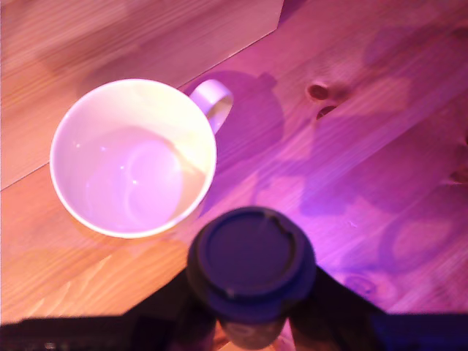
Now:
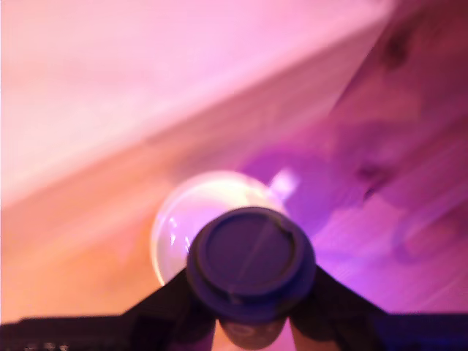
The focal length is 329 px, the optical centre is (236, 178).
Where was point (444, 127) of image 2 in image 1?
[397, 48]
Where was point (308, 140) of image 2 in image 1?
[251, 69]
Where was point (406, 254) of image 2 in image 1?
[360, 181]
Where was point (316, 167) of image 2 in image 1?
[261, 97]
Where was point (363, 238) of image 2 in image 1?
[313, 168]
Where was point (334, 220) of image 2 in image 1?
[282, 151]
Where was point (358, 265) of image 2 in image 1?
[308, 195]
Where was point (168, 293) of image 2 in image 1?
on the gripper
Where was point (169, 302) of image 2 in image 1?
on the gripper
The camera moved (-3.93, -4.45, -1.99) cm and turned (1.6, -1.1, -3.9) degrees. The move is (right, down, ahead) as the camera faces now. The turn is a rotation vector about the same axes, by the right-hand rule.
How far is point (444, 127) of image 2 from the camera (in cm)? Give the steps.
Match in image 1: (397, 48)
Lens distortion: small
With the camera's turn undone = (397, 48) rotated by (-1.6, 1.1, 3.9) degrees = (411, 69)
Parallax in y = 69 - 127 = -58 px
Pixels from centre = 69 - 178 = -109 px
Depth = (focal length * move down - pixels from centre * move ahead) / parallax = (329 * (-4.45) - (-109) * (-1.99)) / (-58) = (-1464.05 - 216.91) / (-58) = -1680.96 / (-58) = 29.0 cm
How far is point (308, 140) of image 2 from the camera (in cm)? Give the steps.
Match in image 1: (251, 69)
Lens distortion: small
With the camera's turn undone = (251, 69) rotated by (-1.6, 1.1, 3.9) degrees = (264, 80)
Parallax in y = 80 - 140 = -60 px
Pixels from centre = 80 - 178 = -98 px
Depth = (focal length * move down - pixels from centre * move ahead) / parallax = (329 * (-4.45) - (-98) * (-1.99)) / (-60) = (-1464.05 - 195.02) / (-60) = -1659.07 / (-60) = 27.7 cm
